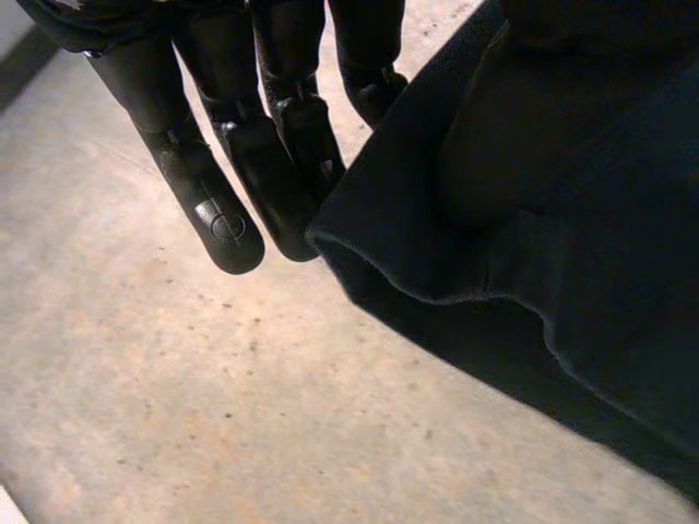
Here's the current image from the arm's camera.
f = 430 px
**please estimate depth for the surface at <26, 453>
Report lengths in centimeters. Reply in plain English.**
Maybe 68.4 cm.

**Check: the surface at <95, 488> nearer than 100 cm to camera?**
yes

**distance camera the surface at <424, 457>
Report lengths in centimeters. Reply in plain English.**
It's roughly 52.9 cm from the lens.

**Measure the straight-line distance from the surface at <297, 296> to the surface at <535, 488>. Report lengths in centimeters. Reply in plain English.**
About 39.9 cm.

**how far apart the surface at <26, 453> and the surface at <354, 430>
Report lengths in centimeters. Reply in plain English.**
54.6 cm

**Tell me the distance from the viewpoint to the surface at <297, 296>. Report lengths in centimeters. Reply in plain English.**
Roughly 66.0 cm.

